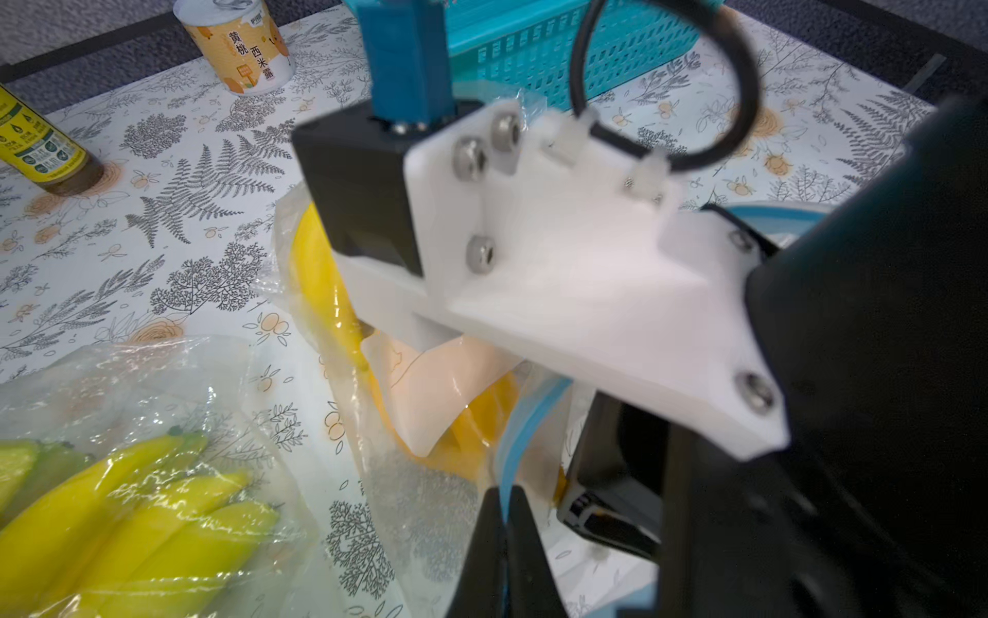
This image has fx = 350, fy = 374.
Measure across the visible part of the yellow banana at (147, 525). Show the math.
Physical size ≈ 1.9 cm
Edge pixels: (134, 510), (163, 543)
Size in the image = √((163 - 134)² + (543 - 510)²) = 44 px
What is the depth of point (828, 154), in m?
0.293
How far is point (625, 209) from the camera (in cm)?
7.0
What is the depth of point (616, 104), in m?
0.329
